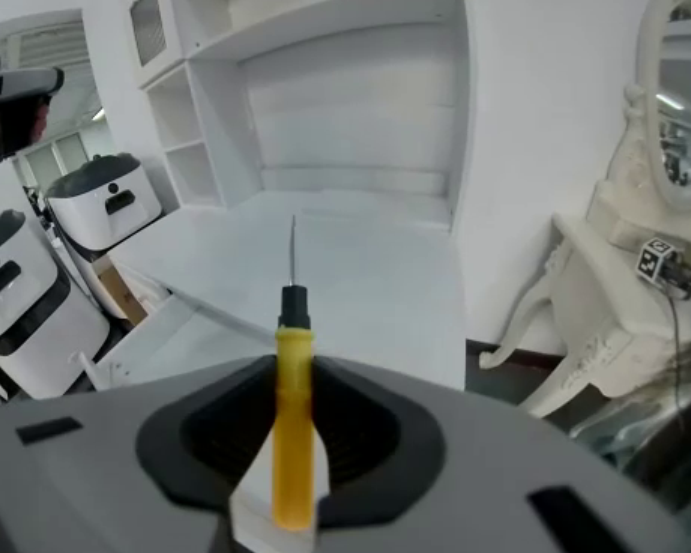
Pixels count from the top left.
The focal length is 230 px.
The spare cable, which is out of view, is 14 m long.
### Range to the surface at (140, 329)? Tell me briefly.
Depth: 37.3 cm.

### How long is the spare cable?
The spare cable is 14 m long.

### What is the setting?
It is an indoor room with white furniture against a white wall.

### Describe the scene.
A gripper holds a screwdriver with a yellow handle in front of a white desk with an open drawer and shelves above. An ornate cream vanity table with a mirror stands to the right. White appliances with dark tops are on the left.

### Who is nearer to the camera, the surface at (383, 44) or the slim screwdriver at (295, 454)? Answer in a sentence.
That would be the slim screwdriver at (295, 454).

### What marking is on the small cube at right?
Black and white square marker patterns

